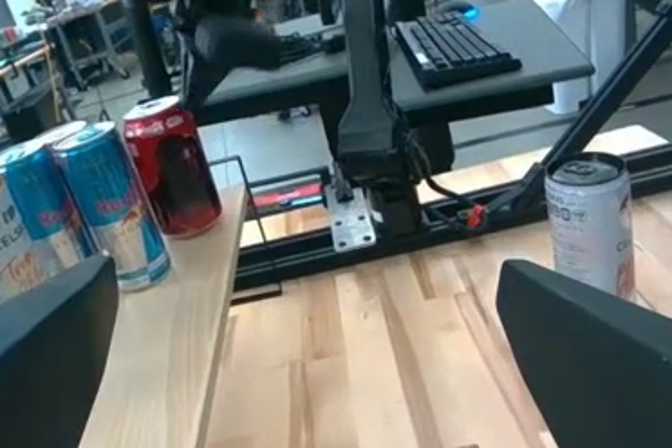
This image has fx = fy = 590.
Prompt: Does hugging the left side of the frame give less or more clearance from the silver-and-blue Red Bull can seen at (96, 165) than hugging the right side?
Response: less

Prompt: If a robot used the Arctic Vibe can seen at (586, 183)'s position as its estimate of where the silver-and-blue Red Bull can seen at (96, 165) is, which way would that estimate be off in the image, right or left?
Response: right

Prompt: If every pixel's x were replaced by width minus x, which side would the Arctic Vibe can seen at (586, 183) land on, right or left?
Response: left

